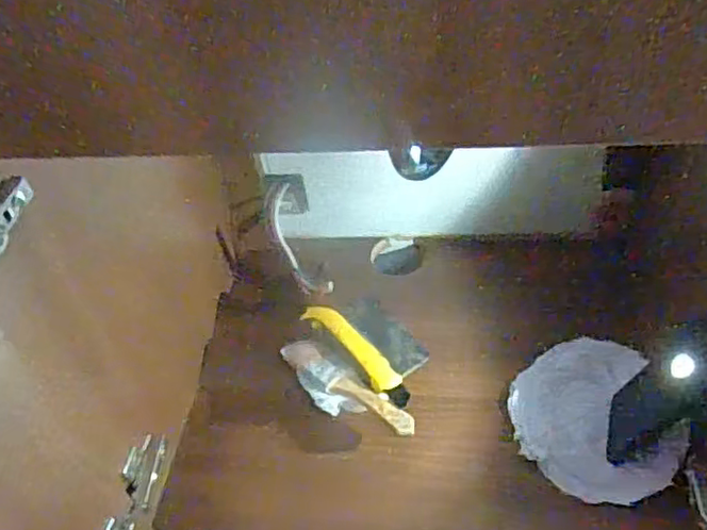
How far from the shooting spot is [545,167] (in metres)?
0.757

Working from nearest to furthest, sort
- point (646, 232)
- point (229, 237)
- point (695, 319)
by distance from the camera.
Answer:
point (695, 319) → point (646, 232) → point (229, 237)

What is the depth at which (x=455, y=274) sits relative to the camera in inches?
32.24

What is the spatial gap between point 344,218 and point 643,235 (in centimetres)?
37.6

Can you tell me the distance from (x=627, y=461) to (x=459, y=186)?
36.7 centimetres

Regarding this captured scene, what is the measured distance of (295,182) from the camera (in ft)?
3.022

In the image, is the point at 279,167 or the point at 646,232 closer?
the point at 646,232

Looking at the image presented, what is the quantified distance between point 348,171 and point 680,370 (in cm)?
46.7

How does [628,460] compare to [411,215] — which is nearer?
[628,460]

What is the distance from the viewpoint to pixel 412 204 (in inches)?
34.11

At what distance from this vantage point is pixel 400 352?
0.743m

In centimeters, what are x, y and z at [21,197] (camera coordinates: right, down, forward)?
(-21.5, -4.4, 43.7)

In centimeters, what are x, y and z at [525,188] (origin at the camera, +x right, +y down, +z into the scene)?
(19.8, -8.8, 77.7)

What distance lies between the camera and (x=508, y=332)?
766 mm

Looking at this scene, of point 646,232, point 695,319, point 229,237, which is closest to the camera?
point 695,319

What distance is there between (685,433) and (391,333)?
0.313 meters

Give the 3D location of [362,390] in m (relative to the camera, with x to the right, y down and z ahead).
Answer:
(0.009, 0.129, 0.696)

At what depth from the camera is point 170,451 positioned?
26.83 inches

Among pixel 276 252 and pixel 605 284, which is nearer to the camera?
pixel 605 284

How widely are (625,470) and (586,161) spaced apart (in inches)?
12.43

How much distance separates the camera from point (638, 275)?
0.651 m

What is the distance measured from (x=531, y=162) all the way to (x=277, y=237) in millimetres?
326

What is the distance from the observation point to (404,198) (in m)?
0.866
